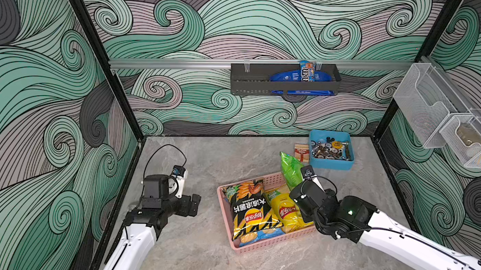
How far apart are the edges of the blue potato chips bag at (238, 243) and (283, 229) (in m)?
0.16
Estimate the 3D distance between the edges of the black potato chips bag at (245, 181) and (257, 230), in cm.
18.2
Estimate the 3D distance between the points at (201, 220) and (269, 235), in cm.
26.8
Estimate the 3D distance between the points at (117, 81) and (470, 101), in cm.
124.4
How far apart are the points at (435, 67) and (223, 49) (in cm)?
75.2
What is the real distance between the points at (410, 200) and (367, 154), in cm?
26.1
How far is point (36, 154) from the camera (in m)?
0.67
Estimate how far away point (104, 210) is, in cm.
97.9
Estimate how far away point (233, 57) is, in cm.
97.8
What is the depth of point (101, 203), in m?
0.96
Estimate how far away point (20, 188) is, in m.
0.62
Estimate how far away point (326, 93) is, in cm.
91.2
